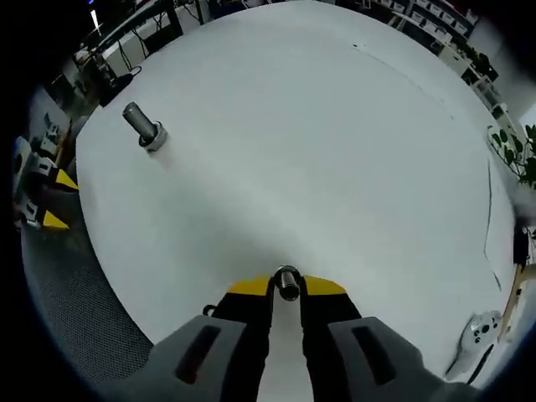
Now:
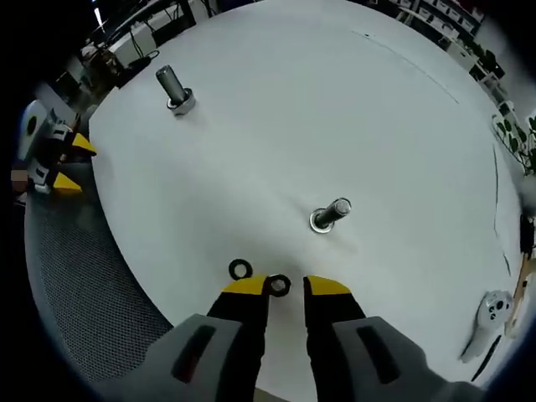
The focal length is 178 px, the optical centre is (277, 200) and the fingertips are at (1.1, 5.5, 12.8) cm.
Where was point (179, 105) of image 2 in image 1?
[150, 142]
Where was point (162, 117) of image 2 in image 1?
[136, 153]
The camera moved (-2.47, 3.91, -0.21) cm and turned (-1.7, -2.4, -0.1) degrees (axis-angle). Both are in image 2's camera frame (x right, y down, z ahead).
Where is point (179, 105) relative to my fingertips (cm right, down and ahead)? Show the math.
Match in image 1: (150, 142)
Lens distortion: too large to triangulate
Depth ≈ 16.3 cm
Right of the camera ≈ -11.6 cm
Down from the camera ≈ -11.3 cm
Offset = (right, down, depth) - fingertips = (-11.6, -11.3, 16.3) - (1.1, 5.5, 12.8) = (-12.7, -16.8, 3.5) cm
If I closed now, would that point be between the fingertips? no
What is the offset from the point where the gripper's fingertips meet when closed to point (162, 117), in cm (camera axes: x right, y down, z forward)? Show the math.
Match in image 1: (136, 153)
Lens distortion: too large to triangulate
Depth ≈ 18.2 cm
Right of the camera ≈ -15.5 cm
Down from the camera ≈ -11.2 cm
Offset = (right, down, depth) - fingertips = (-15.5, -11.2, 18.2) - (1.1, 5.5, 12.8) = (-16.6, -16.7, 5.4) cm
If I closed now, would that point be between the fingertips? no
